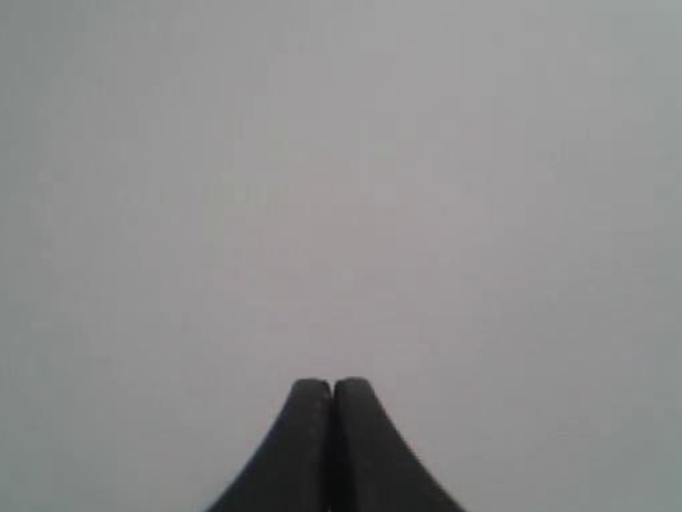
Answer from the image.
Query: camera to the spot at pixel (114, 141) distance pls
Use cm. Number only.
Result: 42.4
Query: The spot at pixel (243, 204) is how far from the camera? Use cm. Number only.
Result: 42.0
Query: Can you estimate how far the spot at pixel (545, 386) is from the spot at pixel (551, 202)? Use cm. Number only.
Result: 11.4
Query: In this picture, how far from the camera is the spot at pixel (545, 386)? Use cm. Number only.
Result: 41.3
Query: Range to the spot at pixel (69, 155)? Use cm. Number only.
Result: 42.4
